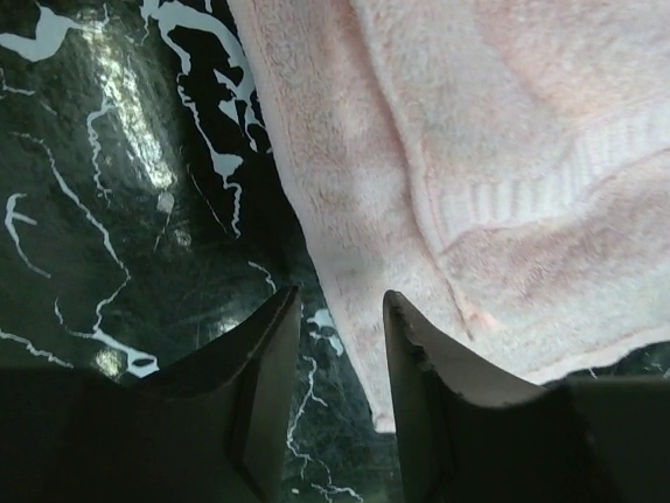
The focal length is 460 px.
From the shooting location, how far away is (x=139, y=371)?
0.17 m

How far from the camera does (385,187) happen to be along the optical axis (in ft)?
0.46

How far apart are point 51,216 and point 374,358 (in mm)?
120

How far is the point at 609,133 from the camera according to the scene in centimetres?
14.4

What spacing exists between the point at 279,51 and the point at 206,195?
0.05 m

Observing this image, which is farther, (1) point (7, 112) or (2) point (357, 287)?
(2) point (357, 287)

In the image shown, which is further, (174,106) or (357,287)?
(357,287)

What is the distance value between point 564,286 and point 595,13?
0.09m

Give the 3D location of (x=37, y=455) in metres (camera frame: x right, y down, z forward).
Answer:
(-0.022, 0.015, 0.034)

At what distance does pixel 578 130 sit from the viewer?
0.14 m

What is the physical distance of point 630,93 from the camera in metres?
0.14

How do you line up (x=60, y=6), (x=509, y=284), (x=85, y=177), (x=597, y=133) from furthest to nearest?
(x=509, y=284)
(x=597, y=133)
(x=85, y=177)
(x=60, y=6)

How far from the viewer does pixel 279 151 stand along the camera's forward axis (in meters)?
0.12

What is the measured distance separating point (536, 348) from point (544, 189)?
0.09m

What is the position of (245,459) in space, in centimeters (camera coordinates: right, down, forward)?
(-1.6, 3.8, 8.3)

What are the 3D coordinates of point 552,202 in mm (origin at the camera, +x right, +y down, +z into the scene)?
(75, -17, 154)

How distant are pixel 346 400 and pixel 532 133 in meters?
0.13

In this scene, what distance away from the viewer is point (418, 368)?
92 millimetres

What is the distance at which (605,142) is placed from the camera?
146mm

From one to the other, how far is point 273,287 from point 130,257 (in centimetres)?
4.6

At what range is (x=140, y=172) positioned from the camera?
0.12 metres

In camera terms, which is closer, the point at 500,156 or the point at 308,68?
the point at 308,68

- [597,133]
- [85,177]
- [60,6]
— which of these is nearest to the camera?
[60,6]
